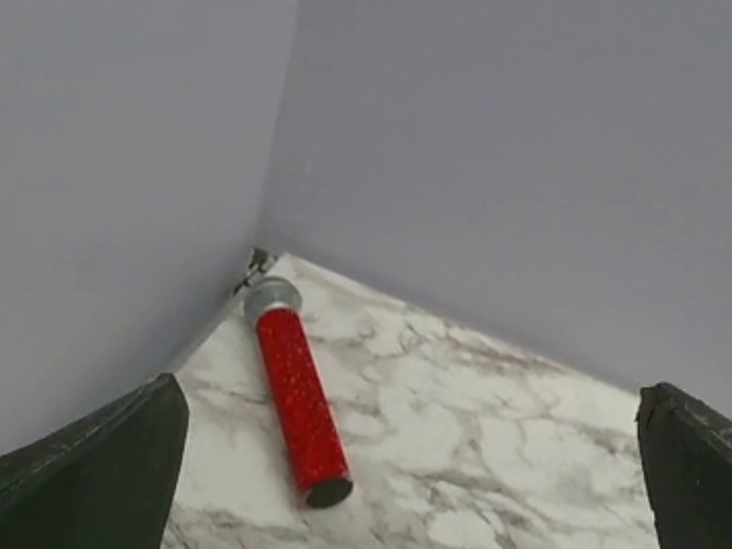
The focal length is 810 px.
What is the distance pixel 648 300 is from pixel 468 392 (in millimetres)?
194

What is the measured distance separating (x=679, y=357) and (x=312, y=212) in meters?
0.395

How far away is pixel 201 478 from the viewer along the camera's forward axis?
59.6 cm

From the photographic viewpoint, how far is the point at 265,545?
0.560m

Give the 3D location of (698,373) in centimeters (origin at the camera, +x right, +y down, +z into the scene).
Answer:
(32.9, 9.8, 76.3)

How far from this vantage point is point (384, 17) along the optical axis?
0.704 m

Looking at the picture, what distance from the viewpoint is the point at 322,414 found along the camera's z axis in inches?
24.72

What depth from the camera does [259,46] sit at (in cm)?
68.3

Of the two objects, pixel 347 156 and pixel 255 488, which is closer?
pixel 255 488

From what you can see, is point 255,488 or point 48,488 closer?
point 48,488

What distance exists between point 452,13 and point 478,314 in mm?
300

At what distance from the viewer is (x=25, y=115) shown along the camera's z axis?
0.433m

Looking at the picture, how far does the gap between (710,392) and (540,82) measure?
13.89 inches

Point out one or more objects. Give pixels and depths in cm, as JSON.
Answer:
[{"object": "red tube", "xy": [300, 408], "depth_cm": 62.8}]

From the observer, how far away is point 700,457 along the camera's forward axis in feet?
0.361

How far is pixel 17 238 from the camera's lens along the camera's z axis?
0.466m

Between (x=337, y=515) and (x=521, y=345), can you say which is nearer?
(x=337, y=515)

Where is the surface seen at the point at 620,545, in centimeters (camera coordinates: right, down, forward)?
(20.6, 22.1, 62.7)
